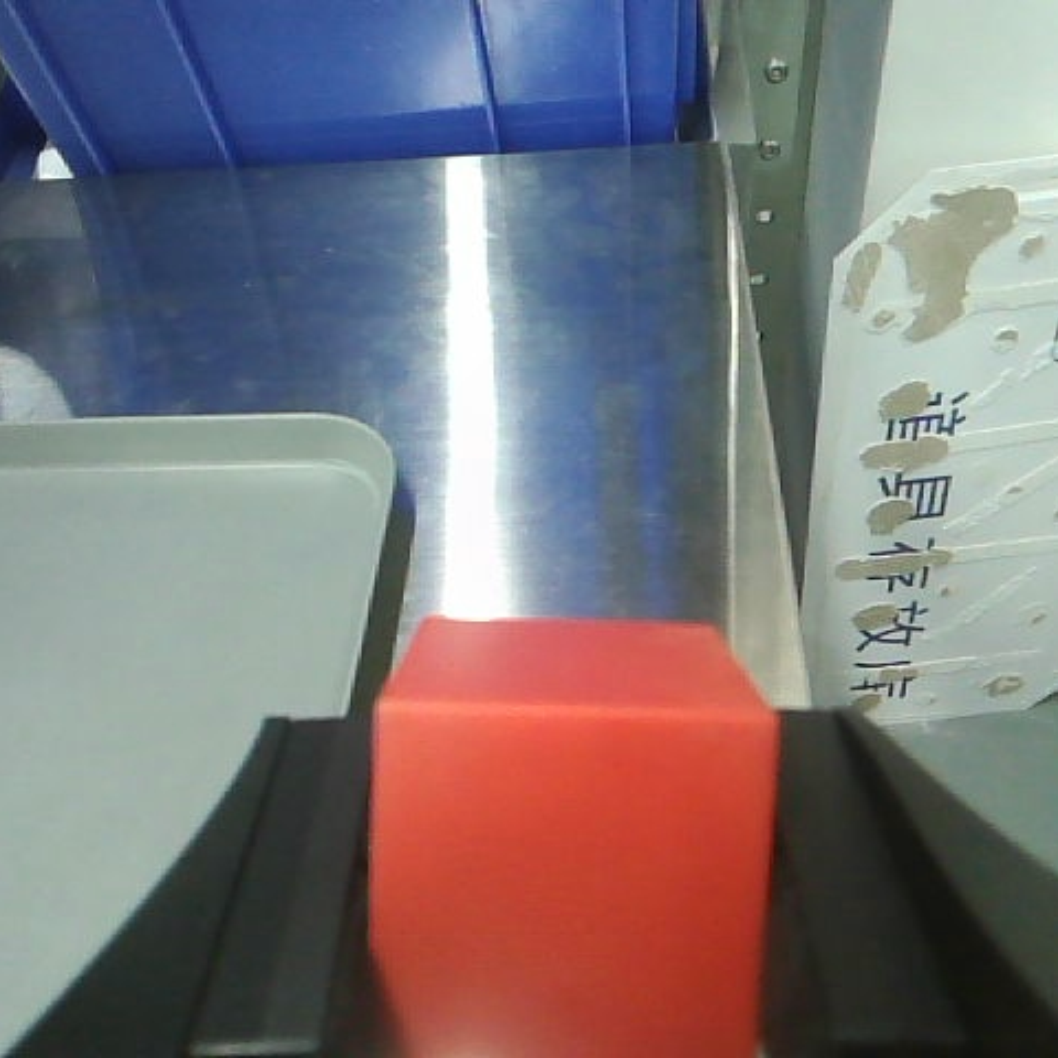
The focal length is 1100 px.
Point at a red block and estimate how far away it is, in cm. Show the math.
Location: (574, 827)
Edges: (370, 836), (773, 841)
Size in the image = √((773 − 370)² + (841 − 836)²) = 403 px
Physical size ≈ 3.3 cm
Distance = focal length × physical size ÷ size in the image = 1100 × 3.3 ÷ 403 = 9.0 cm
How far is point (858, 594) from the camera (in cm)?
103.8
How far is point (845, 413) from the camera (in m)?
0.881
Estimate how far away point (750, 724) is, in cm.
8.6
